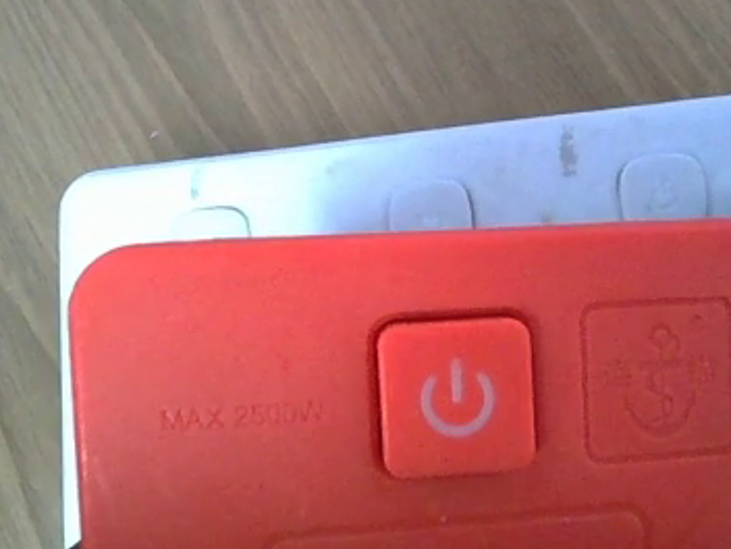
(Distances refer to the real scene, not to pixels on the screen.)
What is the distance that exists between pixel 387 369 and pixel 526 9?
138 millimetres

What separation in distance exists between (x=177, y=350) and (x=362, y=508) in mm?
21

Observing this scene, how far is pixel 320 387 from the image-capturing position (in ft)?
0.231

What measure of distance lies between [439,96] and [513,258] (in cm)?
12.0

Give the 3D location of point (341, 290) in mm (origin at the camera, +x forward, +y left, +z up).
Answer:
(71, 2, -1)

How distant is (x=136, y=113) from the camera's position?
196 mm

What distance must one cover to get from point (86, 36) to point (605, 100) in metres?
0.125

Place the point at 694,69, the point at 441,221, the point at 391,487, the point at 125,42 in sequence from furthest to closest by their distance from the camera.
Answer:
the point at 125,42, the point at 694,69, the point at 441,221, the point at 391,487

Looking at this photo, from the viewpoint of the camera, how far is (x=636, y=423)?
71 mm

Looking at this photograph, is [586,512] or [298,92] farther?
[298,92]

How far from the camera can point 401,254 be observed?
71mm

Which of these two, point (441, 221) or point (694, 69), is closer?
point (441, 221)

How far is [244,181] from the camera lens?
0.509ft

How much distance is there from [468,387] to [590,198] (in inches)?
3.33

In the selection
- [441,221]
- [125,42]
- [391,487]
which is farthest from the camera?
[125,42]

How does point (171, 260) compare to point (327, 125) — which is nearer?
point (171, 260)

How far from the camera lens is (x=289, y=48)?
0.631 feet

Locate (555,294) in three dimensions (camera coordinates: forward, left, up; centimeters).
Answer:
(7.1, -1.7, -0.2)

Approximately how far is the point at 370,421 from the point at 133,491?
2.1 cm

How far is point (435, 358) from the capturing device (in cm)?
6.9

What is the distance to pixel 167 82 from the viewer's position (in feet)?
0.644

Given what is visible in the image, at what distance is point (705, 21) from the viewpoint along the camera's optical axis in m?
0.176

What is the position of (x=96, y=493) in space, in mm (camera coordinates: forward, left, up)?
(71, 22, -18)
